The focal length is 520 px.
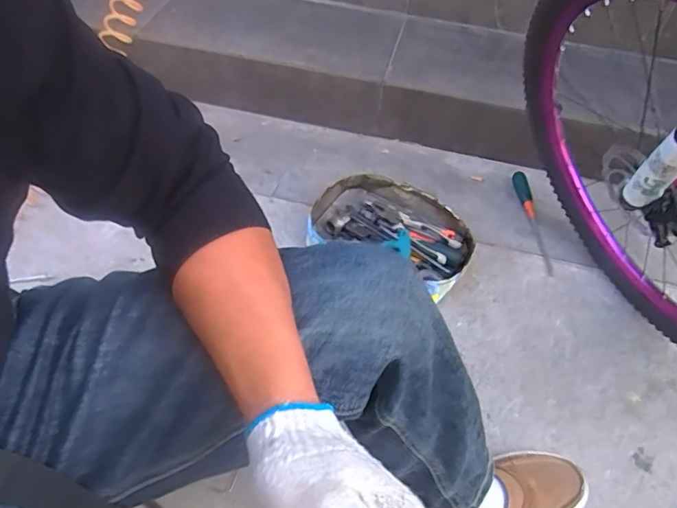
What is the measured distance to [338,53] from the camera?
1220mm

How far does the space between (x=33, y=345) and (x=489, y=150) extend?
101.4 centimetres

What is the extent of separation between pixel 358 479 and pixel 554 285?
0.861 metres

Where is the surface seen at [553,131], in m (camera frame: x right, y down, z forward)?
(0.401, -0.229, 0.980)

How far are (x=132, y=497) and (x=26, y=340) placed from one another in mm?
153

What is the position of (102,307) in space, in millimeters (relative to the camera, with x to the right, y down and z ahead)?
(-196, 44, 436)

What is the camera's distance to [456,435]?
1.803 feet

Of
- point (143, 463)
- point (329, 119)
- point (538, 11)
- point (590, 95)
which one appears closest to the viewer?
point (143, 463)

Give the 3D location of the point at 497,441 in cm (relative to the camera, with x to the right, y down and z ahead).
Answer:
(24.8, 29.3, 81.6)

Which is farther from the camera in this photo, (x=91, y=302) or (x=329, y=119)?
(x=329, y=119)

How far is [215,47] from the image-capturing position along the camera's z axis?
121.1 cm

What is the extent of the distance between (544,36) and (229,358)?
0.763 m

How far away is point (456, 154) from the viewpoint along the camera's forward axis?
1230mm

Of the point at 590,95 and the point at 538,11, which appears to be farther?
the point at 590,95

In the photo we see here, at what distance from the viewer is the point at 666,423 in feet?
2.743

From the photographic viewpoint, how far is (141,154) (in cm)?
35.1

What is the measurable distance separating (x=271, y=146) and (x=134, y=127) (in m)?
0.927

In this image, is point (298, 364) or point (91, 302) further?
point (91, 302)

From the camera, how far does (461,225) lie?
1024mm

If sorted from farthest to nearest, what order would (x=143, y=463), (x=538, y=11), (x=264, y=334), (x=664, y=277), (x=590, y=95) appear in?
(x=590, y=95), (x=664, y=277), (x=538, y=11), (x=143, y=463), (x=264, y=334)

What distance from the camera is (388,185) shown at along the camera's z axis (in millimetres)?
1095

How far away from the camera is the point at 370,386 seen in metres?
0.404

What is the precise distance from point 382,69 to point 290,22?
1.068ft
